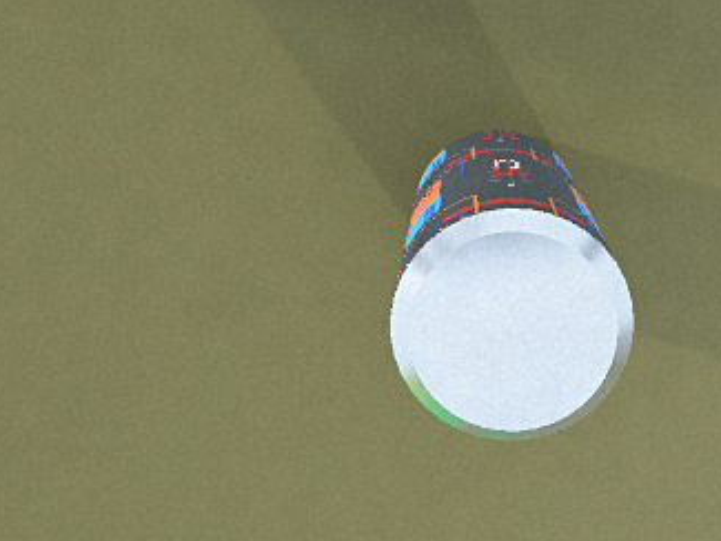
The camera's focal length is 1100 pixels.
Looking at the spot at pixel <254, 211> and the spot at pixel <453, 346>, what sits nearer the lens is the spot at pixel <453, 346>.
In camera coordinates, the can at <506, 293> has a depth of 23.2 centimetres.
The estimated depth of the spot at pixel <85, 318> from the camera is 38.6 centimetres.
